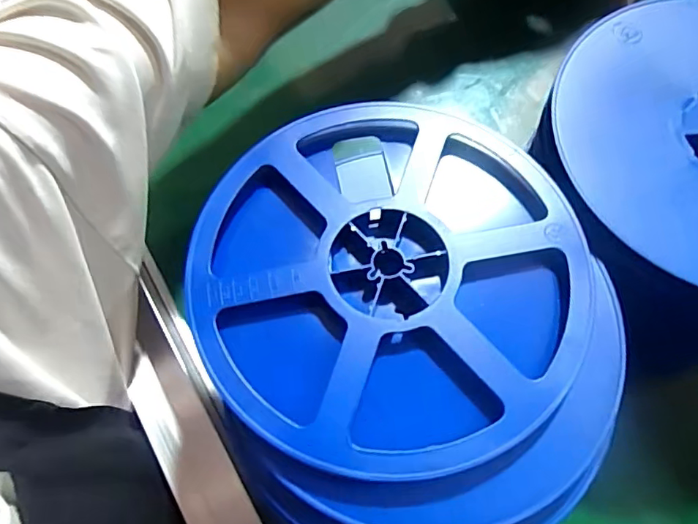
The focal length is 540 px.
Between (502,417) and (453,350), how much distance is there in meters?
0.031

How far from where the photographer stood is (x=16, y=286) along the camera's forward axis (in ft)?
0.754

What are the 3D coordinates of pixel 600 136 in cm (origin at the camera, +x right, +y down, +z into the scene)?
(12.3, -6.1, 26.3)

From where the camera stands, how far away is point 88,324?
26.6 cm

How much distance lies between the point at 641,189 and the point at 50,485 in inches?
11.89

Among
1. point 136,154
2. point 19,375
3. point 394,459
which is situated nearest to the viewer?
point 394,459

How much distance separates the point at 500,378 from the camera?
0.702ft

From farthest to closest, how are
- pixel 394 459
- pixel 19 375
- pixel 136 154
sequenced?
pixel 136 154 > pixel 19 375 > pixel 394 459

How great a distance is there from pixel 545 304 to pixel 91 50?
0.745 feet

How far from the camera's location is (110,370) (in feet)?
0.932

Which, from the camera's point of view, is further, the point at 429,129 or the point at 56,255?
the point at 429,129

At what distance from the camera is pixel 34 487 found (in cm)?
23.3

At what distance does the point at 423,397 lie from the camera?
0.710 feet

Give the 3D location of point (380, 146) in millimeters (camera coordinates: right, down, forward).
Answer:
(16, -58, 271)

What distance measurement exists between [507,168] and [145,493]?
0.256 metres

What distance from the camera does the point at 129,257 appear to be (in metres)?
0.281

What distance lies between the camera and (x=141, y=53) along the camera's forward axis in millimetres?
248

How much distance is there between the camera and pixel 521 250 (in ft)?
0.782

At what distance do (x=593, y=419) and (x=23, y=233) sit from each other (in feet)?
0.803

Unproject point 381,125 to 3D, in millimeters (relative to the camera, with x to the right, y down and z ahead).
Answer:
(16, -68, 270)

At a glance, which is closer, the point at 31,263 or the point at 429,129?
the point at 31,263

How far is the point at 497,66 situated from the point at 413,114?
0.191 meters

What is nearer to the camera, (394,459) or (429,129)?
(394,459)
